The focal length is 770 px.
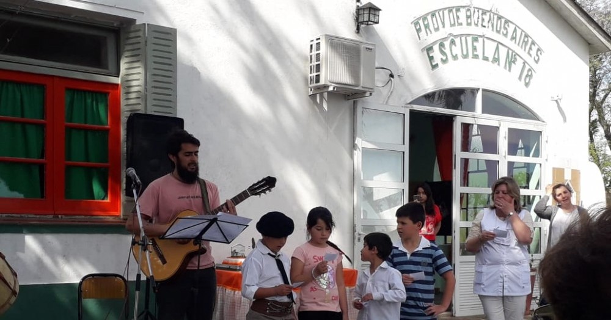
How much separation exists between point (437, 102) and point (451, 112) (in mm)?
233

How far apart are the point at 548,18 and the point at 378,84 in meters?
3.56

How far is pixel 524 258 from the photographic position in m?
6.50

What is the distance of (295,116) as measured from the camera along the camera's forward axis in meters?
8.31

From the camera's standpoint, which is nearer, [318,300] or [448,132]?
[318,300]

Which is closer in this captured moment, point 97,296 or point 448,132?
point 97,296

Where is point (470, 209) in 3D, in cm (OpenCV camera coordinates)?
(218, 65, 1021)

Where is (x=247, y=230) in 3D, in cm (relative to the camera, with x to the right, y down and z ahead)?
(-59, 72, 788)

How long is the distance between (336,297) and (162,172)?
83.3 inches

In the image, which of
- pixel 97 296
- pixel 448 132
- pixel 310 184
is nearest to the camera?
pixel 97 296

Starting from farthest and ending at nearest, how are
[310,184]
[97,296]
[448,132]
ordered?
[448,132]
[310,184]
[97,296]

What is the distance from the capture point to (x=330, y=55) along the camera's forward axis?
8.26m

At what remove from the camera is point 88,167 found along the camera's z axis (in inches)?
274

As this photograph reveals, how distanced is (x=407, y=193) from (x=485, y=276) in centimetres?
293

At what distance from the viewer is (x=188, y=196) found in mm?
5770

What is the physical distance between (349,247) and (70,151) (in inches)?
133

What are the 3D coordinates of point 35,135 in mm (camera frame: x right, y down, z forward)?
(-2351, -210, 6703)

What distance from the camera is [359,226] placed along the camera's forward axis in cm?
880

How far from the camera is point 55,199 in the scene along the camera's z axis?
676 centimetres

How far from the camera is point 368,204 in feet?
29.5

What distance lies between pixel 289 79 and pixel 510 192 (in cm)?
287

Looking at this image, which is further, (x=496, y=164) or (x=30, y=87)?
(x=496, y=164)

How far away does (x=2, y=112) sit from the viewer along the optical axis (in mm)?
6559
